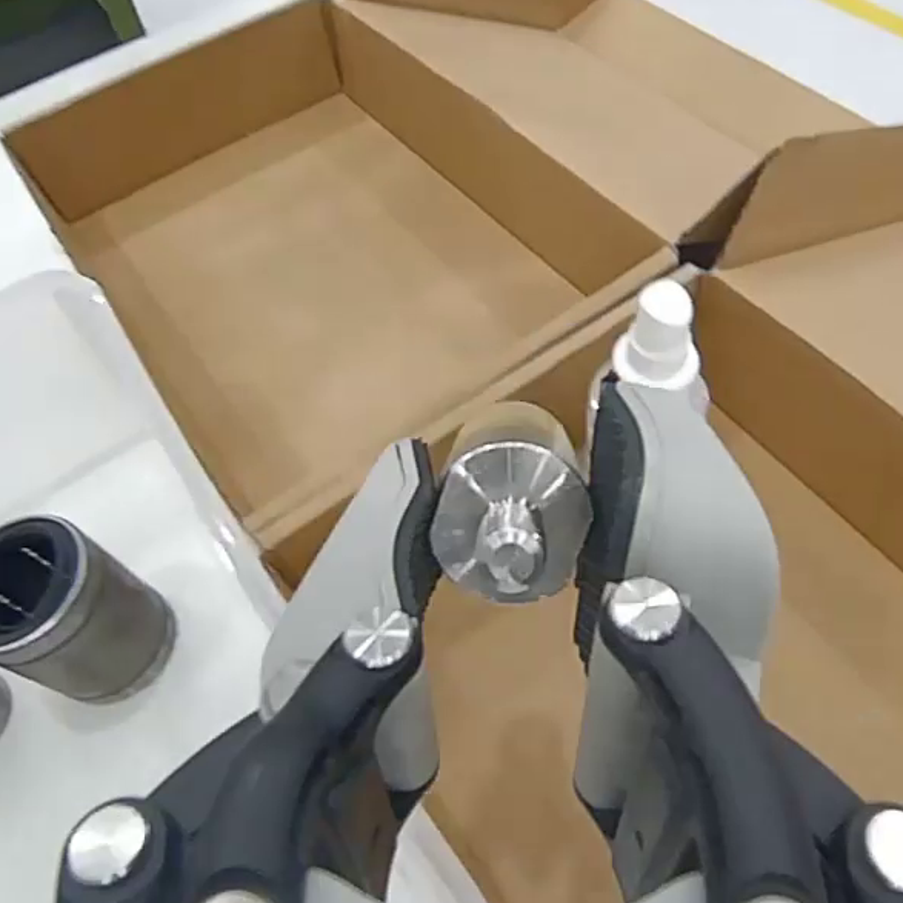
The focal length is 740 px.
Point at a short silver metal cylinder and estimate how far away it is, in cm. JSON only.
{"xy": [74, 611], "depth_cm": 24.8}
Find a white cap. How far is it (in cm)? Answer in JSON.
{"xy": [662, 329], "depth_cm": 20.7}
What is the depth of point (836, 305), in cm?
31.4
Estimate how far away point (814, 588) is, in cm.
30.5
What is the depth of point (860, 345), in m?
0.294
